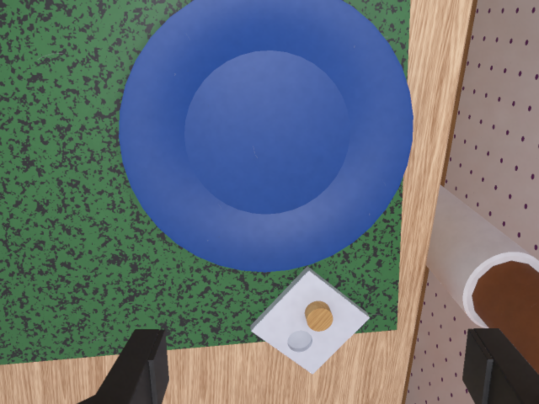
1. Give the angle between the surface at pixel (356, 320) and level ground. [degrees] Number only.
0
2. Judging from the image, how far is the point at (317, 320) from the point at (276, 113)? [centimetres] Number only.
21
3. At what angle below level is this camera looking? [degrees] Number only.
70
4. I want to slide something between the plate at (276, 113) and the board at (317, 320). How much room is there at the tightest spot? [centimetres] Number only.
1
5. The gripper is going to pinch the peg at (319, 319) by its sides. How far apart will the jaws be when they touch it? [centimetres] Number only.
3
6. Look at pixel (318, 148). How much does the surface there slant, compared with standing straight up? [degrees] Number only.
90
